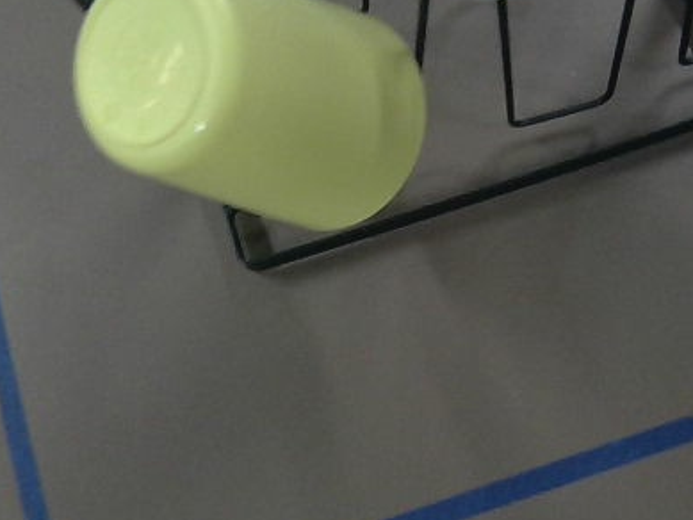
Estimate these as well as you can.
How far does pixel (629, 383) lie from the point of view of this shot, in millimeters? 330 mm
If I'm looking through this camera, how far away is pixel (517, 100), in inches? 14.5 in
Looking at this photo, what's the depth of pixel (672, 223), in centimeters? 34.4 cm
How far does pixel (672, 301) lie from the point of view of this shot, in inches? 13.2 in
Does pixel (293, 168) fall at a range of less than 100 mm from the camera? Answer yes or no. No
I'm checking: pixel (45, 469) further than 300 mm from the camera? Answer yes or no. Yes
